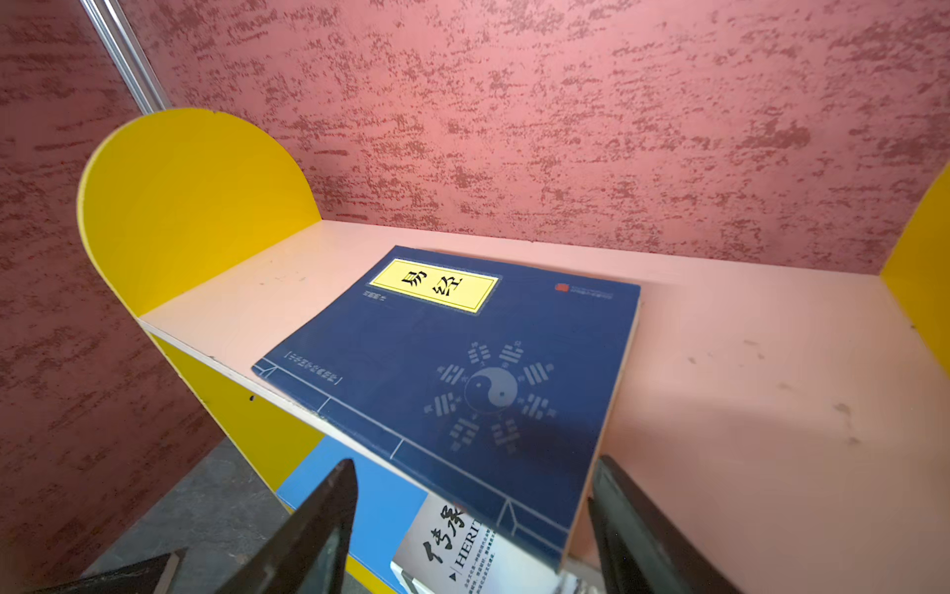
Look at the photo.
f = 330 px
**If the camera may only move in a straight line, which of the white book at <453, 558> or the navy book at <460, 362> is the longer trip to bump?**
the white book

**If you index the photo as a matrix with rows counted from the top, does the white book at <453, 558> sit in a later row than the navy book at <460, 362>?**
yes

